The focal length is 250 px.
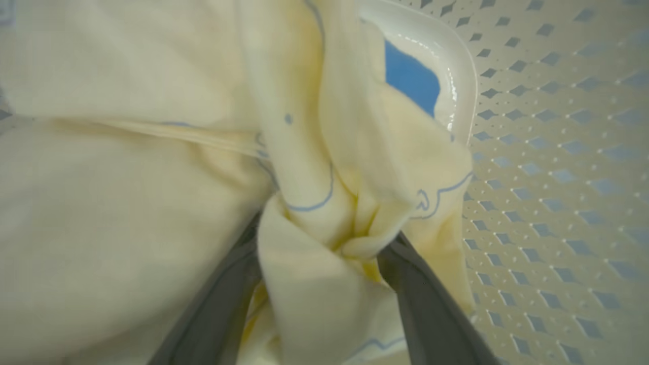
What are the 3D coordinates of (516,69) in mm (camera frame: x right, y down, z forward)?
(89, -49, 111)

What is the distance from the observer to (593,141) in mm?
89

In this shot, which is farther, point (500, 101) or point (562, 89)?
point (500, 101)

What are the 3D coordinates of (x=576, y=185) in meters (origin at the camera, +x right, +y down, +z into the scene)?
(0.099, 0.003, 0.094)

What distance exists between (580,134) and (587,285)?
57 millimetres

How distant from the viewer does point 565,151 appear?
98 mm

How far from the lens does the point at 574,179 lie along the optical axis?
9.5 cm

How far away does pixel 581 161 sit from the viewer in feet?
0.30

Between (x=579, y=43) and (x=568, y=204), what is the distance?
61mm

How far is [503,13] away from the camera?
0.337ft

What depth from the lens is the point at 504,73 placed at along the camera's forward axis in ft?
0.39

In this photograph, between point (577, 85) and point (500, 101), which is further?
point (500, 101)

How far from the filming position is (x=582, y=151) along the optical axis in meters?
0.09

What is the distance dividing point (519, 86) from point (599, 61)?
0.03 m

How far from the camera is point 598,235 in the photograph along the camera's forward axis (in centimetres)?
8.5
